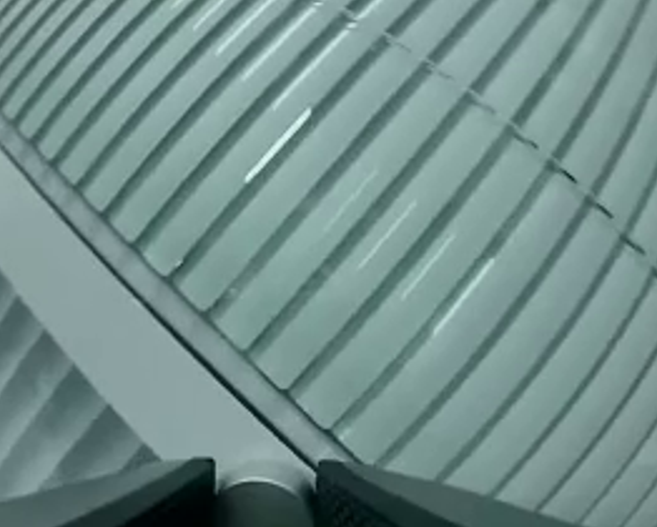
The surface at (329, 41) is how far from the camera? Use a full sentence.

Measured from the camera, the surface at (329, 41) is 16.8 cm away.

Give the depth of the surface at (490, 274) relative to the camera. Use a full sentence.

The distance between the camera and the surface at (490, 274) comes out to 15.8 cm.

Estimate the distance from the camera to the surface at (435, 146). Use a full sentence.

The depth of the surface at (435, 146) is 16.3 cm.

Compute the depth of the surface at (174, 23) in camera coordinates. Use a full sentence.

From where the picture was taken, the surface at (174, 23) is about 16.5 cm away.

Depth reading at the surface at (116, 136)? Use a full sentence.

The surface at (116, 136) sits 15.9 cm from the camera.

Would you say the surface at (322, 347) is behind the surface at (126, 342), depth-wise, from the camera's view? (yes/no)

Yes

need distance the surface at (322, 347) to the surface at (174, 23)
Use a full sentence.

The Euclidean distance from the surface at (322, 347) to the surface at (174, 23) measures 17.3 cm.

